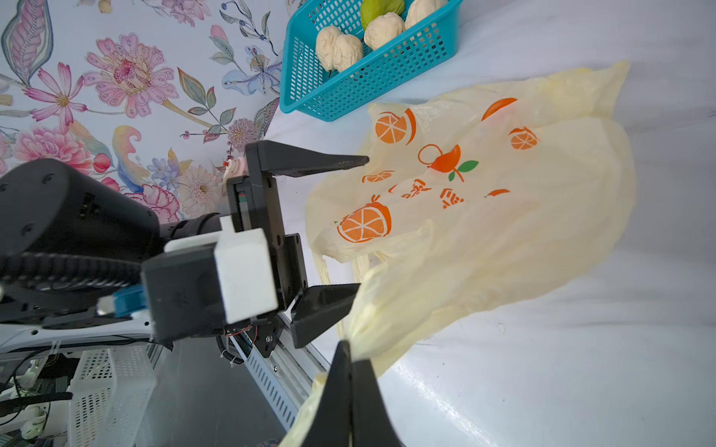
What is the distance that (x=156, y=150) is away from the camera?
1.975ft

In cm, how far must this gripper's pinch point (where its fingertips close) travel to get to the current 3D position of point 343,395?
2.8

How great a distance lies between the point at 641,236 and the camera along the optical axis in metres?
0.240

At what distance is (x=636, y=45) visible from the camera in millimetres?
279

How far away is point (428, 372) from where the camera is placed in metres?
0.313

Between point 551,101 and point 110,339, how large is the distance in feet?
3.233

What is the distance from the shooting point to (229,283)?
0.094 m

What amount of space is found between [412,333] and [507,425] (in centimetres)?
25.8

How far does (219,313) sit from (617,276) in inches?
13.49

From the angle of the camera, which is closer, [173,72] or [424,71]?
[424,71]

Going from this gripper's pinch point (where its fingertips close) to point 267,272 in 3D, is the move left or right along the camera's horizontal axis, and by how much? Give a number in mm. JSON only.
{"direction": "left", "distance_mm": 33}

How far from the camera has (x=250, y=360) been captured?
0.501 metres

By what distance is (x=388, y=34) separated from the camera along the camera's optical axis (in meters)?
0.426

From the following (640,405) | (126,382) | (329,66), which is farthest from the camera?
(126,382)

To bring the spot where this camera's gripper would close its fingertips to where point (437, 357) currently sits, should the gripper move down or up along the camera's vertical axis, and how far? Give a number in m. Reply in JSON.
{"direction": "down", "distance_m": 0.116}

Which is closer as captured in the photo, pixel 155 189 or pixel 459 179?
pixel 459 179

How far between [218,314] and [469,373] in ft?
0.992

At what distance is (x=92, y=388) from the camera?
78.9 cm

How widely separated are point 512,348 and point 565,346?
47 millimetres

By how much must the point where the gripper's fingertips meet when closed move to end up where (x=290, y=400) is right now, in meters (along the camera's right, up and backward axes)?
(-0.100, -0.243, -0.326)

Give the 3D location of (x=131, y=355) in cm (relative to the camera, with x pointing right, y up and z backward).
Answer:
(-61.1, -37.0, -70.1)

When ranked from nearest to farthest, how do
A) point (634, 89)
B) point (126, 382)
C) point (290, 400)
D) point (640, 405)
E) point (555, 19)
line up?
point (640, 405) < point (634, 89) < point (555, 19) < point (290, 400) < point (126, 382)

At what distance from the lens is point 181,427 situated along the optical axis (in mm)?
571

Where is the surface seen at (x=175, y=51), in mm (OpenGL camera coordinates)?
(-399, 348, -572)

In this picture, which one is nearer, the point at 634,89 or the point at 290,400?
the point at 634,89

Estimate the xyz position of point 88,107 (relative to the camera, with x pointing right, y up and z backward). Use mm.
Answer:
(-526, 200, -502)

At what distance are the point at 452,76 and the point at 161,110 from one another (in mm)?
634
